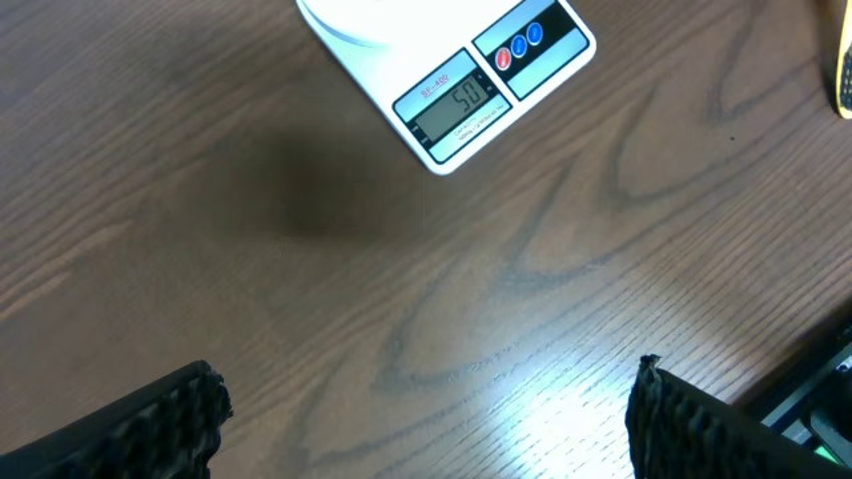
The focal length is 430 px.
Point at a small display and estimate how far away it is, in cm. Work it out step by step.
Location: (466, 97)
Endpoints: (424, 131), (481, 85)
Size in pixels = √((481 - 424)² + (131 - 85)²) = 73 px
Actual size ≈ 5.2 cm
Depth = focal length · actual size / size in pixels = 430 · 5.2 / 73 = 30.6 cm
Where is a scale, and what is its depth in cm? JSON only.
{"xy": [457, 61], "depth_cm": 30.4}
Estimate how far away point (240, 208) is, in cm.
32.4
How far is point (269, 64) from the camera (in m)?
0.33
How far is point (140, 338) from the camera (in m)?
0.32
